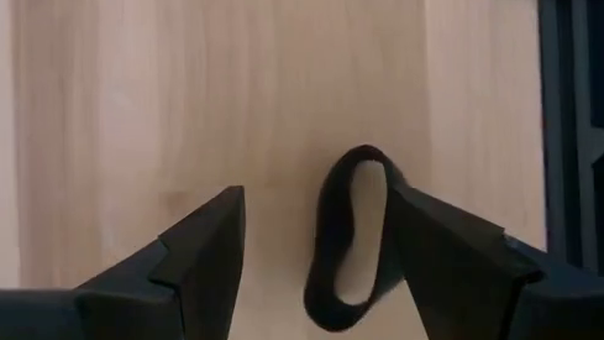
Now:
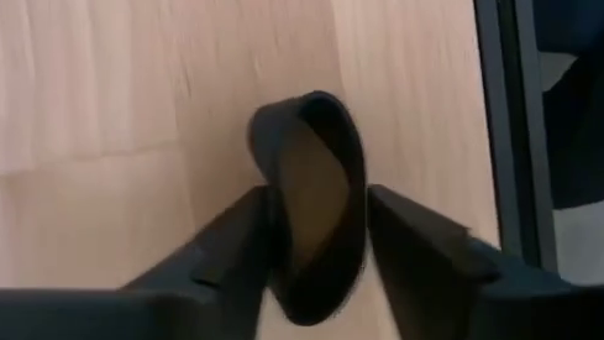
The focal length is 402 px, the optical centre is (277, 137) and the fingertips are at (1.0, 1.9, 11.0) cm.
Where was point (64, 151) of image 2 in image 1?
[213, 181]
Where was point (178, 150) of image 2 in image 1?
[295, 188]
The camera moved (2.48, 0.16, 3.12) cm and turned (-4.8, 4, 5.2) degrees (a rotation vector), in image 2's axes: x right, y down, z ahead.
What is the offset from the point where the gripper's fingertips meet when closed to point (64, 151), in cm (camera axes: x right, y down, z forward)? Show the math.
In image 1: (213, 181)
Lens distortion: small
With the camera's turn undone = (213, 181) rotated by (4.8, -4, -5.2) degrees = (187, 154)
Shift in x = 187 - 64 = 123 px
Pixels from centre = 187 - 277 = -90 px
Depth = (focal length * move right - pixels from centre * move ahead) / shift = (402 * 2.48 - (-90) * 3.12) / 123 = (996.96 - (-280.8)) / 123 = 1277.76 / 123 = 10.4 cm
Right of the camera = (x - centre x) * depth / focal length = (64 - 277) * 10.4 / 402 = -5.5 cm
Down from the camera = (y - centre y) * depth / focal length = (151 - 137) * 10.4 / 402 = 0.4 cm
Offset = (right, down, depth) - fingertips = (-5.5, 0.4, 10.4) - (1.0, 1.9, 11.0) = (-6.5, -1.5, -0.6) cm
Between the fingers? no
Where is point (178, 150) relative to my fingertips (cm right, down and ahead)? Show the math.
In image 1: (295, 188)
Lens distortion: small
With the camera's turn undone = (295, 188) rotated by (4.8, -4, -5.2) degrees = (270, 154)
Shift in x = 270 - 178 = 92 px
Pixels from centre = 270 - 277 = -7 px
Depth = (focal length * move right - pixels from centre * move ahead) / shift = (402 * 2.48 - (-7) * 3.12) / 92 = (996.96 - (-21.84)) / 92 = 1018.8 / 92 = 11.1 cm
Right of the camera = (x - centre x) * depth / focal length = (178 - 277) * 11.1 / 402 = -2.7 cm
Down from the camera = (y - centre y) * depth / focal length = (150 - 137) * 11.1 / 402 = 0.4 cm
Offset = (right, down, depth) - fingertips = (-2.7, 0.4, 11.1) - (1.0, 1.9, 11.0) = (-3.7, -1.5, 0.1) cm
Between the fingers? maybe
